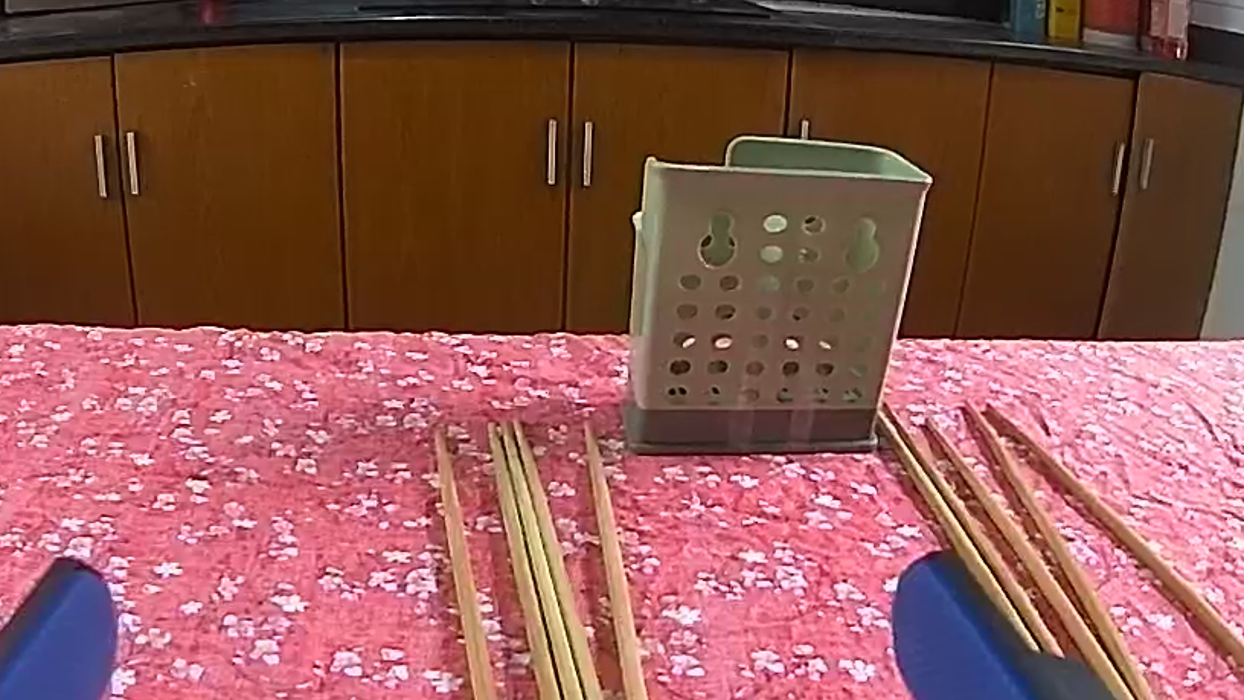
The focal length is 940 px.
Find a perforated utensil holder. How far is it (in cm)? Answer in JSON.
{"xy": [772, 266], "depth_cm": 40.9}
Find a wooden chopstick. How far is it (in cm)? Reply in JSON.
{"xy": [458, 554], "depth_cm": 36.1}
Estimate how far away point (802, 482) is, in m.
0.422
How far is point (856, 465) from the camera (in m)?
0.436
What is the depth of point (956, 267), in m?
1.666
